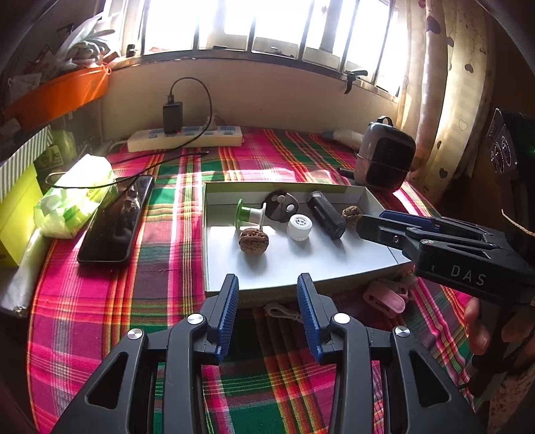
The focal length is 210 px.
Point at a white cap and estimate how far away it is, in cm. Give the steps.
Position in the image: (300, 225)
Opposite edges: (294, 240), (303, 215)
Size in pixels = sqrt((303 - 294)^2 + (240 - 215)^2) = 27 px
Real size: about 3.1 cm
Distance = focal length * real size / size in pixels = 210 * 3.1 / 27 = 24.1 cm
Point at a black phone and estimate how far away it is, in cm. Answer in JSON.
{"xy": [112, 231], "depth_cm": 19.1}
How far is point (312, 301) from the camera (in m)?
0.090
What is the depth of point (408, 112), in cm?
43.6
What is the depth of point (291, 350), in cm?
14.7
